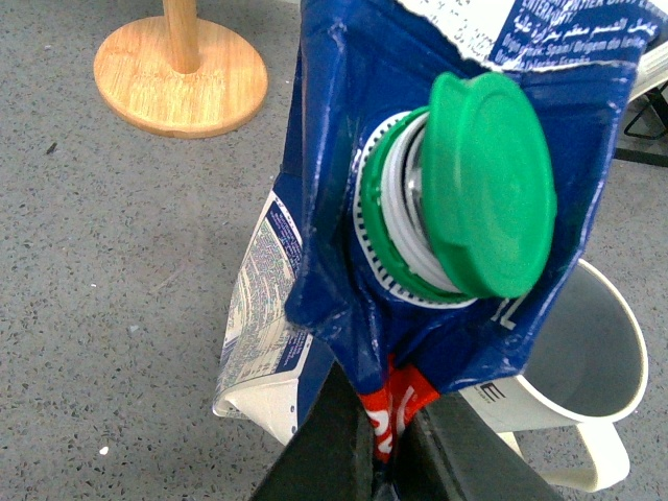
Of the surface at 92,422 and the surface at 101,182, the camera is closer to the surface at 92,422.
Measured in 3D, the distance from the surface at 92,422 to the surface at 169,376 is 0.040 m.
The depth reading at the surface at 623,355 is 0.190 m.
